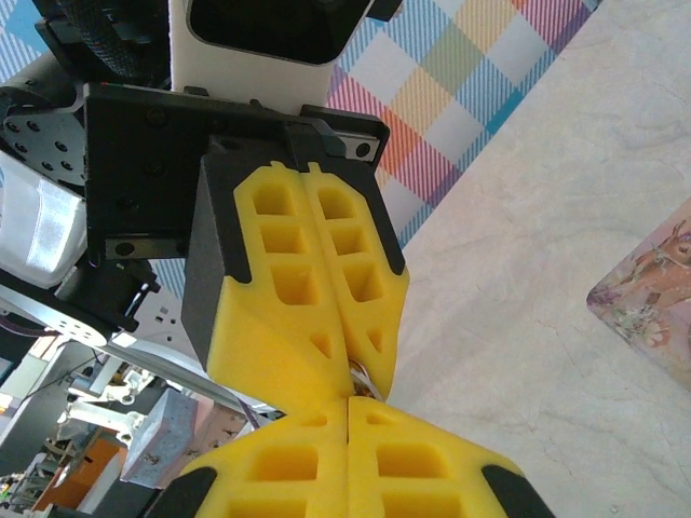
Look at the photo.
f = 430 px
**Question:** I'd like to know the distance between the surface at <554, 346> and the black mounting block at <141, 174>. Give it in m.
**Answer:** 0.409 meters

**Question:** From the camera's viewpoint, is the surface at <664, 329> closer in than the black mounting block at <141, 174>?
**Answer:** nope

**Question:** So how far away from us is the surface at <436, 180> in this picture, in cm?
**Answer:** 80.8 centimeters

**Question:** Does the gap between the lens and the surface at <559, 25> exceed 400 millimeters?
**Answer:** yep

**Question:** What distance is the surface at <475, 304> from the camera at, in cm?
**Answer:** 53.4 centimeters

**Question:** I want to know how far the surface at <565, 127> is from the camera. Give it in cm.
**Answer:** 57.3 centimeters

